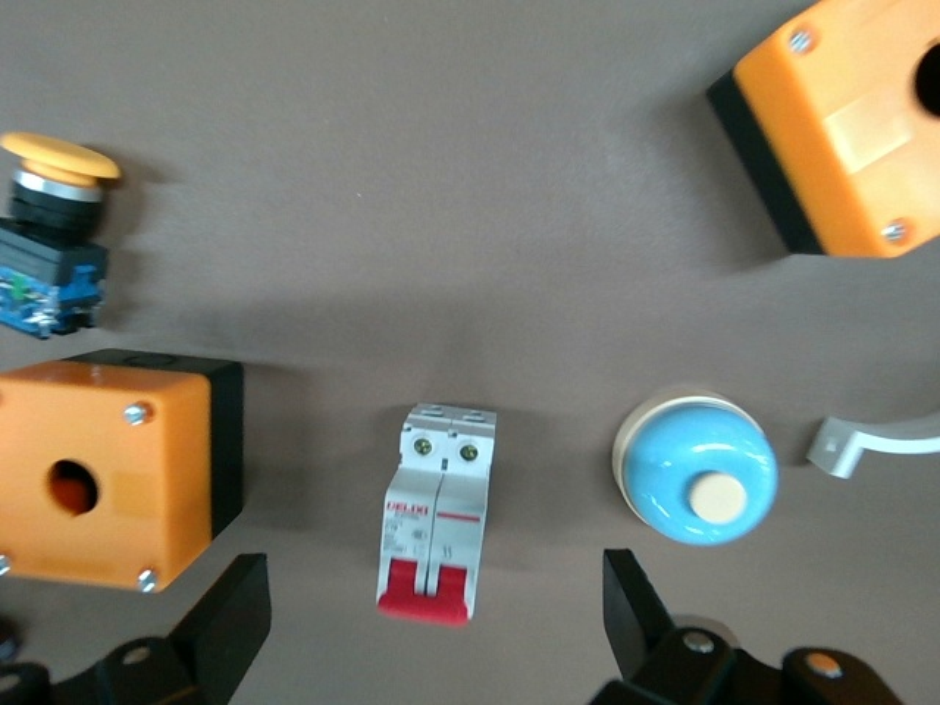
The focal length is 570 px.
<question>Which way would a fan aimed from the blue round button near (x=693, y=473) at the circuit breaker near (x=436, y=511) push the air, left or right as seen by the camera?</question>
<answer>left</answer>
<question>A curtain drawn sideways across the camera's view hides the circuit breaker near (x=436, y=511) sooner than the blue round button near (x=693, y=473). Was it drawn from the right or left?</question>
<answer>left</answer>
